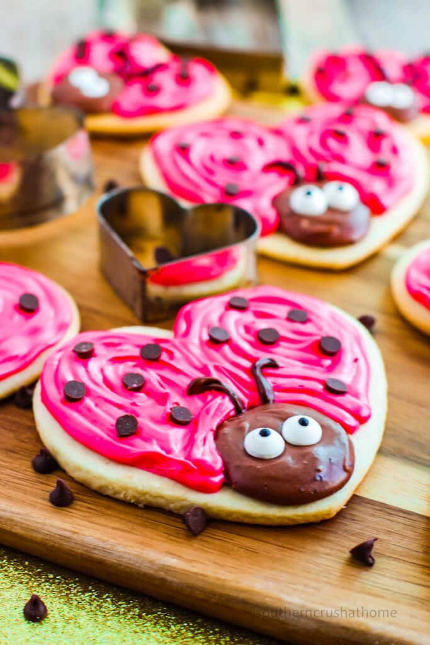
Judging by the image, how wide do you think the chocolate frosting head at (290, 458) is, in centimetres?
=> 3.4 centimetres
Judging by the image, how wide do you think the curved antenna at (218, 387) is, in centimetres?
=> 0.3 centimetres
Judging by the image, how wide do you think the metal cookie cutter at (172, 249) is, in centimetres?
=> 4.8 centimetres
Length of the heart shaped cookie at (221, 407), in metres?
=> 0.091 metres
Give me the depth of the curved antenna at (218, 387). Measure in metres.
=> 0.295 metres
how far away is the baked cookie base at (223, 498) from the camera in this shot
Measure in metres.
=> 0.279 metres
